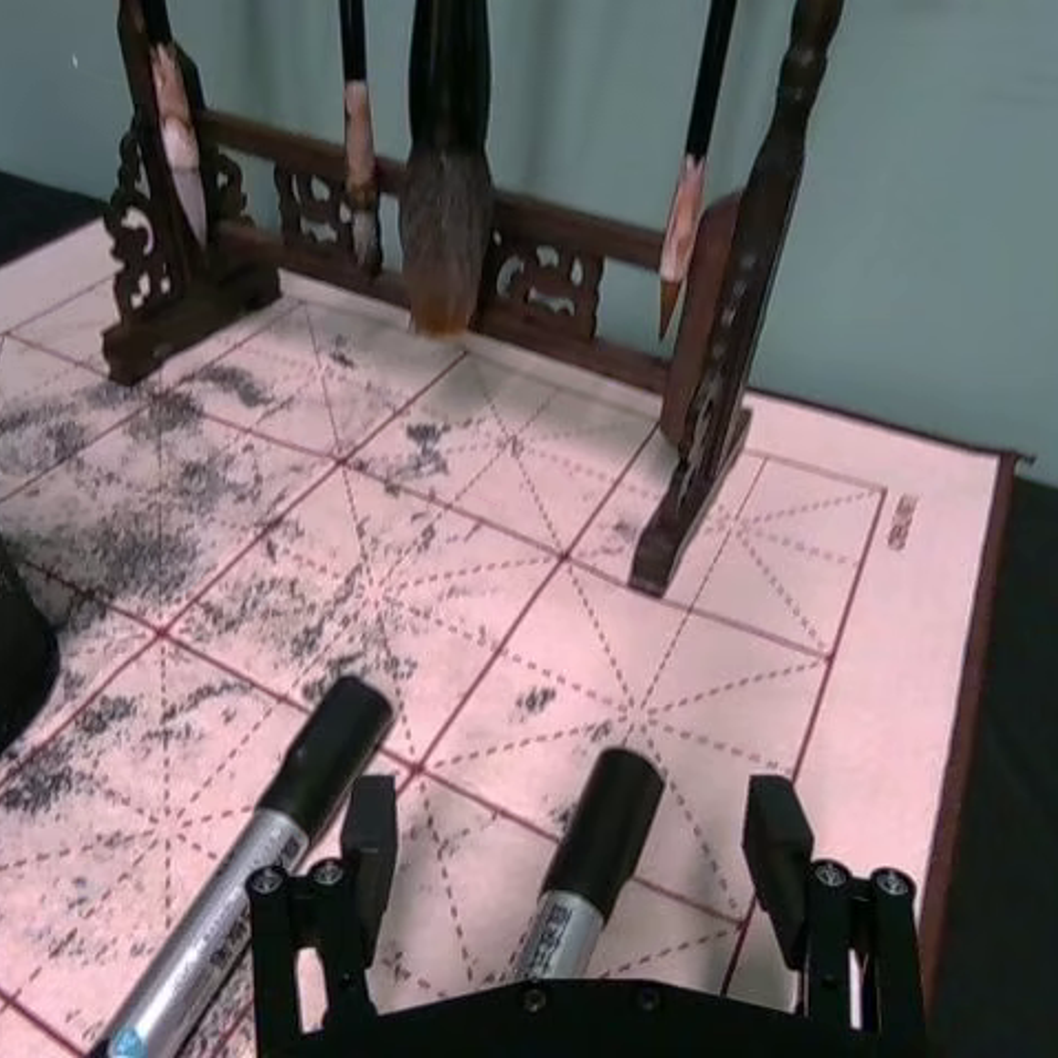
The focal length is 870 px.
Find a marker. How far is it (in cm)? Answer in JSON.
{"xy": [597, 853], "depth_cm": 22.0}
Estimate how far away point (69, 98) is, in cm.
48.5
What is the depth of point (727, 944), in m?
0.219
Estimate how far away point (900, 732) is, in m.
0.266
